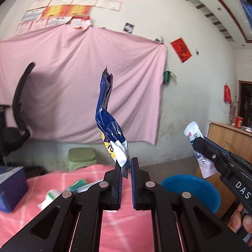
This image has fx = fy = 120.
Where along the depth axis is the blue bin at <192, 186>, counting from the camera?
Roughly 42.1 cm.
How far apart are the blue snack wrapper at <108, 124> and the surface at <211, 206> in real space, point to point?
Roughly 48.3 cm.
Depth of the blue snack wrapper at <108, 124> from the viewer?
Roughly 11.5 cm.
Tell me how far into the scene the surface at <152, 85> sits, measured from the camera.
Roughly 109.8 cm.
